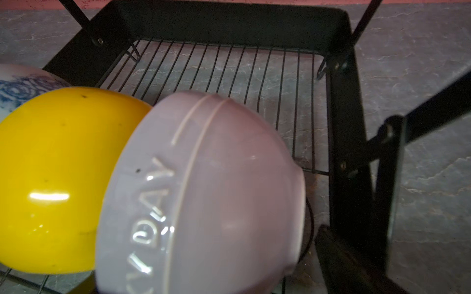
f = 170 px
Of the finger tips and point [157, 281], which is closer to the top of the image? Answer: the finger tips
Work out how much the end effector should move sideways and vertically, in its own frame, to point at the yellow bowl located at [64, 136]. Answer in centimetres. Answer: left: 7.2, then up: 5.7
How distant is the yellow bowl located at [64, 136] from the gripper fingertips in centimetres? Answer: 9.2
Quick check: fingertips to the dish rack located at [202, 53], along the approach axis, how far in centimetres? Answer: 22.3
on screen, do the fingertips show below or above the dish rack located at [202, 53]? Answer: below
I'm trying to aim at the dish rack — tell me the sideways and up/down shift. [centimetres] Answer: left: 4.3, then up: 8.8
